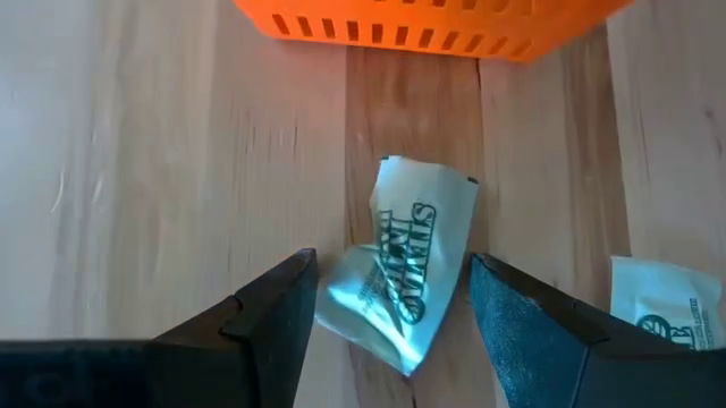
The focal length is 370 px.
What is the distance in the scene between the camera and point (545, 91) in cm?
11.9

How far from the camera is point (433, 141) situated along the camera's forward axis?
117 millimetres

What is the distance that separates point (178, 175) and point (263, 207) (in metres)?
0.029

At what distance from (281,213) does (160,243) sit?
0.038 metres

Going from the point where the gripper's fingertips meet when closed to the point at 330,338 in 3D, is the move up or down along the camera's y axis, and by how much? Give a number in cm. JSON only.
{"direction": "down", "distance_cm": 2.0}

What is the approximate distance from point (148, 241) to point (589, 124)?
0.144 m

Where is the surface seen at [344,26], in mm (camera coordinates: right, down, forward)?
(-6, -51, 102)

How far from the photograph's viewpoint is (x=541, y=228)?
0.370 ft

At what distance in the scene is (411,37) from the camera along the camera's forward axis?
106 millimetres

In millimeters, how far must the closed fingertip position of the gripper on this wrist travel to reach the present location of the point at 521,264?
37

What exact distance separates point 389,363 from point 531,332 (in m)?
0.045

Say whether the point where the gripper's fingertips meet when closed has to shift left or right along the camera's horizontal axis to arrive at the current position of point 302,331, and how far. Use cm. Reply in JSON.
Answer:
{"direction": "left", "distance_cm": 2.6}

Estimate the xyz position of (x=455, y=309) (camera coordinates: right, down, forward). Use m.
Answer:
(0.027, 0.031, 0.109)

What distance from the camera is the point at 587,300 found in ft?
0.360

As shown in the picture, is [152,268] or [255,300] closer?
[255,300]

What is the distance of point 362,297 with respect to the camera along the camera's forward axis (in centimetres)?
10.2

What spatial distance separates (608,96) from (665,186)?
1.32 inches

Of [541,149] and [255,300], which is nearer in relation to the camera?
[255,300]

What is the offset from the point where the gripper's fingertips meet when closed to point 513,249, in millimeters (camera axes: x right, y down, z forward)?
(35, -6, 2)

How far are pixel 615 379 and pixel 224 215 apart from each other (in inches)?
4.03

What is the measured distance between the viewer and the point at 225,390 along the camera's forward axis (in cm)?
5.2

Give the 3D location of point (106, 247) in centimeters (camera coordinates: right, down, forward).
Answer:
(-7.9, 1.2, 11.1)

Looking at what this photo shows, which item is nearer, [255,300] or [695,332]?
[255,300]

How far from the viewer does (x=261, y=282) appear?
83 mm

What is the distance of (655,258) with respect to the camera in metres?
0.112
